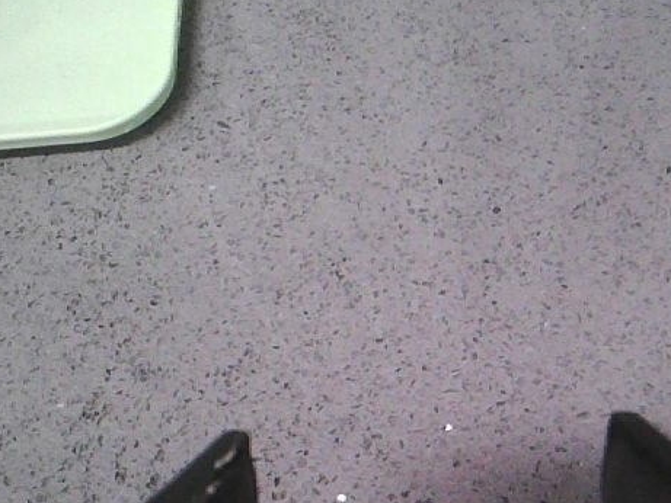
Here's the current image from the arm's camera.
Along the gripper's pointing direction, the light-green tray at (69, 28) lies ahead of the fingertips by 26.2 cm.
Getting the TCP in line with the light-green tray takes 17.2 cm to the left and 6.2 cm up.
